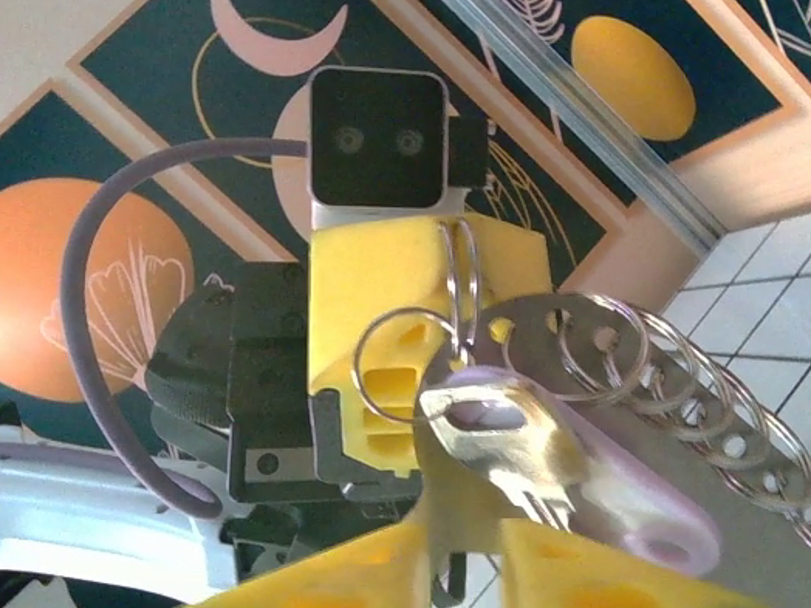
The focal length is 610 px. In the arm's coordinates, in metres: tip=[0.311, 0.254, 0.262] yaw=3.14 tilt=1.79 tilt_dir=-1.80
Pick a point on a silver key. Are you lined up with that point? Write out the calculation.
Silver key: at (514, 430)
Going straight down, the gripper lands: below the picture
Gap right in the picture ~ 0.015 m
Gap up in the picture ~ 0.017 m
Picture right, in the arm's axes = (cos(yaw), sin(yaw)) = (cos(3.14), sin(3.14)) = (-1.000, 0.002)
Picture up, in the arm's axes = (-sin(yaw), cos(yaw)) = (-0.002, -1.000)
Move = gap right * picture right + gap up * picture up = 0.015 * (-1.000, 0.002) + 0.017 * (-0.002, -1.000) = (-0.015, -0.017) m
New position = tip + move = (0.311, 0.254) + (-0.015, -0.017) = (0.296, 0.237) m
Distance to move = sqrt((-0.015)**2 + (-0.017)**2) = 0.023 m
Lined up (within 0.02 m)? 0.023 >= 0.02, so no
